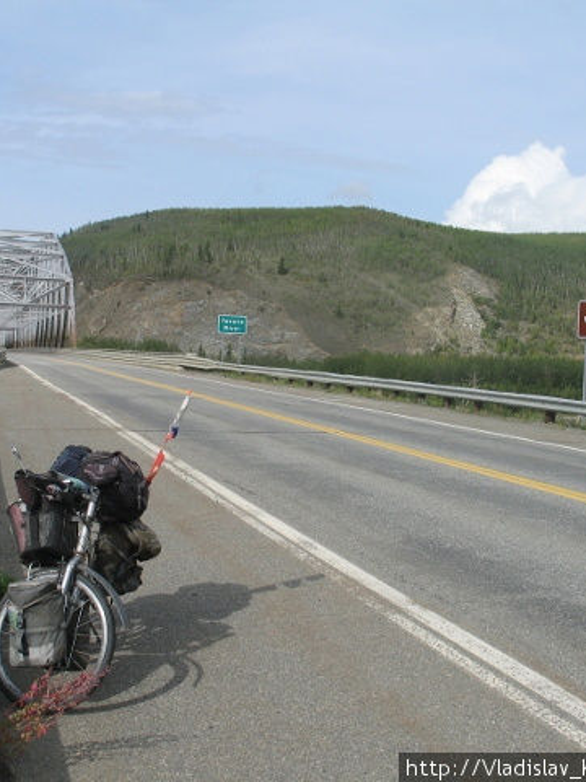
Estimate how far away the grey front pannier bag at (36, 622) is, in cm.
421.1
